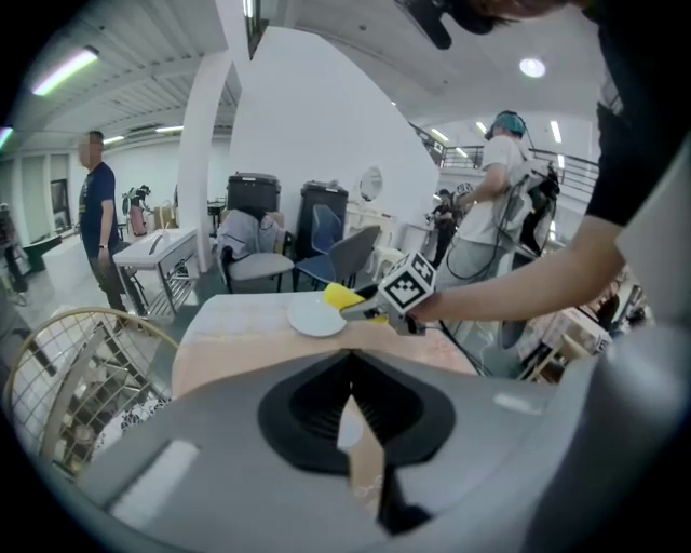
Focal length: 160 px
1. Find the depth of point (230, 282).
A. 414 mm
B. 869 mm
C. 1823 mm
B
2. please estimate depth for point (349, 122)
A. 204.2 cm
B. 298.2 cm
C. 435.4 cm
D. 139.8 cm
A
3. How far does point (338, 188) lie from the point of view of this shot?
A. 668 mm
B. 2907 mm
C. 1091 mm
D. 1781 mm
D
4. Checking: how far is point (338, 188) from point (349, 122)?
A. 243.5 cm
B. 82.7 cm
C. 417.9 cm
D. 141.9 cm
D
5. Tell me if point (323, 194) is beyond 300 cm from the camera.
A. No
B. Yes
A
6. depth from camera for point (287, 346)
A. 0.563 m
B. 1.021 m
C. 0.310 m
C
